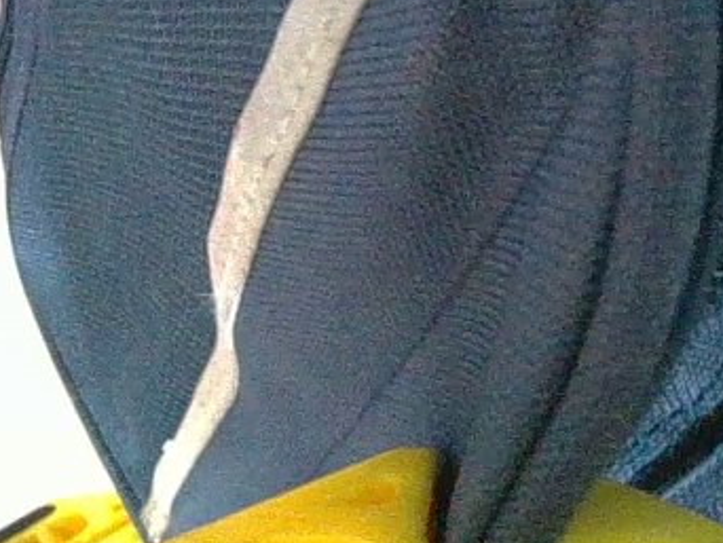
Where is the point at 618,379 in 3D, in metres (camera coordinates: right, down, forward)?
(0.023, 0.010, 0.073)

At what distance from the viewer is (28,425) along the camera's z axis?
2.416 ft

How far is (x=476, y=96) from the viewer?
90mm

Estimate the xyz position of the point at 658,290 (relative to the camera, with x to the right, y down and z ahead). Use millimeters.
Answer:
(26, 2, 71)

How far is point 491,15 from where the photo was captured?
0.085m

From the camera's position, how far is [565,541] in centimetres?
7.1

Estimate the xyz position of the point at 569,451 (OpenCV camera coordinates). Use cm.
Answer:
(1.9, 1.6, 7.4)

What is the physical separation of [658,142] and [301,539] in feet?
0.152

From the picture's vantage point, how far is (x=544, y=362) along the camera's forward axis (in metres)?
0.076

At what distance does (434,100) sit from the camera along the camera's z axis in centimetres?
9.4

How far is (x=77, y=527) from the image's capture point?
10.96 inches

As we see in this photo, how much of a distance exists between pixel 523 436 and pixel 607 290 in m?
0.016

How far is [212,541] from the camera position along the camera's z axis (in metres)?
0.074

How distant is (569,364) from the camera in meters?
0.075
